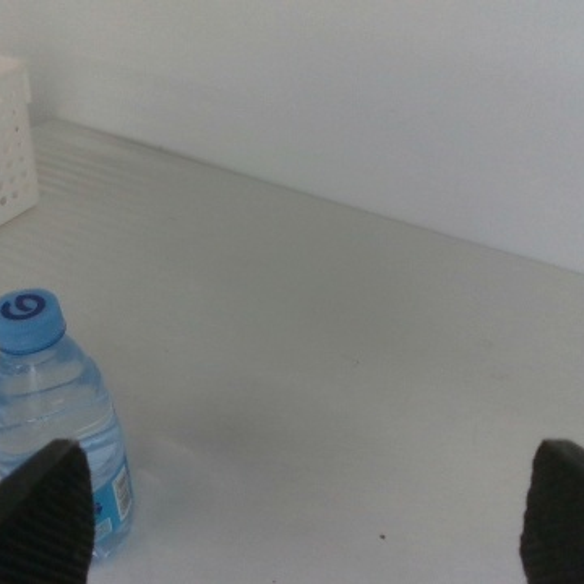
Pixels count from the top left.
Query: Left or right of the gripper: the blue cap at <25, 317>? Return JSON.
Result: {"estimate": "left"}
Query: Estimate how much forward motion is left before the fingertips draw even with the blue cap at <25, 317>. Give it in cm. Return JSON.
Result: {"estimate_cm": 19.6}
